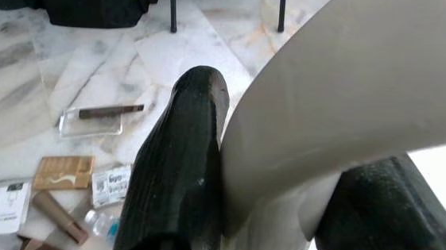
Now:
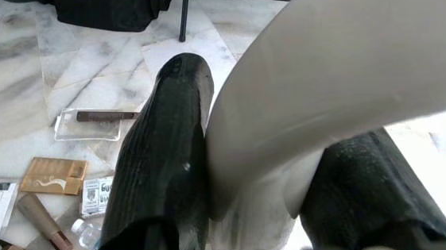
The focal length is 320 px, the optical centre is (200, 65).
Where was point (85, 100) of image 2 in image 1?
[85, 98]
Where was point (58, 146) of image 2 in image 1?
[64, 144]
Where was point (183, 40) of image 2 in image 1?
[174, 31]
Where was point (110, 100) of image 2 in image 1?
[110, 96]
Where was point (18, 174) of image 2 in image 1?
[30, 174]
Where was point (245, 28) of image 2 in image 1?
[234, 14]
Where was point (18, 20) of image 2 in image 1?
[12, 27]
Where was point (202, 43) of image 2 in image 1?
[193, 32]
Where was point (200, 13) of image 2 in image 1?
[189, 3]
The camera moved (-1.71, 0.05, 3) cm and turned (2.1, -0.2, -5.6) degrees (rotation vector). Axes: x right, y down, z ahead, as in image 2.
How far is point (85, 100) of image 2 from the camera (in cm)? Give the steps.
Match in image 1: (85, 98)
Lens distortion: small
Corrected for the turn = (85, 98) rotated by (-2.1, 0.2, 5.6) degrees = (83, 98)
Shift in x = 83 - 85 = -2 px, too small to triangulate
Estimated depth: about 89.2 cm
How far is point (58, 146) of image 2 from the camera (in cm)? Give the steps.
Match in image 1: (64, 144)
Lens distortion: small
Corrected for the turn = (64, 144) rotated by (-2.1, 0.2, 5.6) degrees = (56, 143)
Shift in y = 143 - 146 = -3 px, too small to triangulate
Estimated depth: about 79.4 cm
